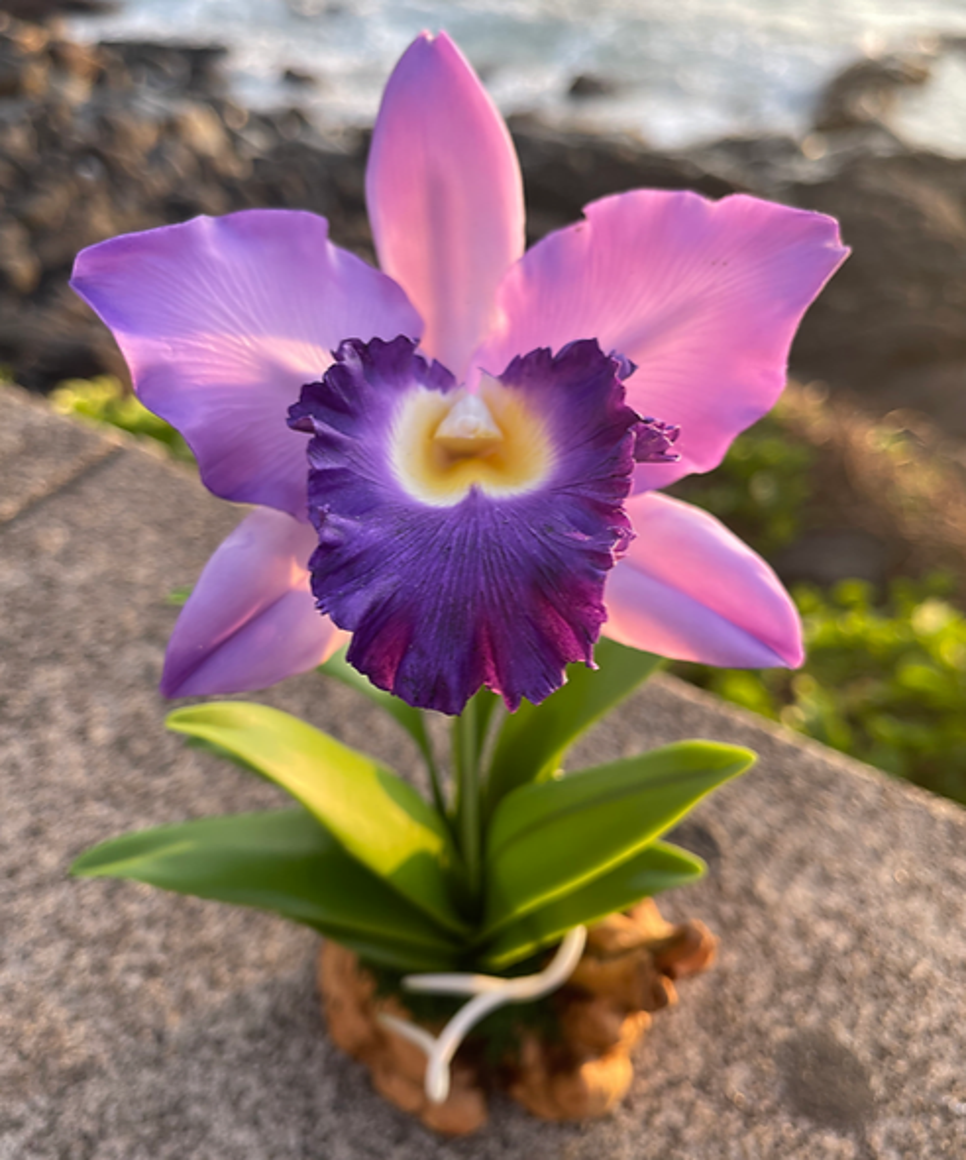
Q: Of the green leaf at 279,880 and point 124,911, which has the smaller depth?
A: the green leaf at 279,880
Q: In this picture, how far from the camera is the white aerial root? In cm, please.
A: roughly 29.0 cm
Q: Is the cork bark base at 538,1064 in excess of 20 cm from the lens? (Y/N)
A: Y
Q: how far is it the white aerial root at 478,1005 to the cork bark base at 538,1064
In cm, please.
A: roughly 2.6 cm
Q: Depth check: is the green foliage at 409,846 in front of point 668,207 from the camera's point of view? (Y/N)
A: N
Q: Tell me the distance from the camera to point 772,358. In cm, please.
A: roughly 22.8 cm
Q: Determine the distance from the green leaf at 279,880 to the green foliage at 409,846. In cm, please.
A: roughly 2.5 cm
